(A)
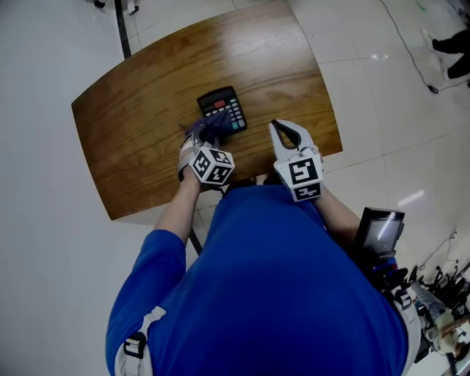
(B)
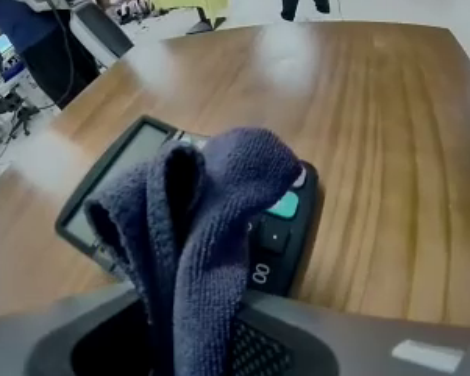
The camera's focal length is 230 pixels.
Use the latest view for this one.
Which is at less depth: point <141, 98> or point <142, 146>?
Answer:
point <142, 146>
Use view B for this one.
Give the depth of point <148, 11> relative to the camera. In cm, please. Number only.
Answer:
374.2
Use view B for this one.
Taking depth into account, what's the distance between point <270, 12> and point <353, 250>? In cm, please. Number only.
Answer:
324.2
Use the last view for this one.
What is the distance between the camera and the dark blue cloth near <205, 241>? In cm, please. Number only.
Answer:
8.3
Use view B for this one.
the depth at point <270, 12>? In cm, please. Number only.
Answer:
252.0
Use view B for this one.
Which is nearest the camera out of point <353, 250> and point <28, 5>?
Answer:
point <353, 250>
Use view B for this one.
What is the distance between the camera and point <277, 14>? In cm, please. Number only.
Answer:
246.2
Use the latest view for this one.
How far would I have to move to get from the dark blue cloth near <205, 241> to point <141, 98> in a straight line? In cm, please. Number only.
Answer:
28.9
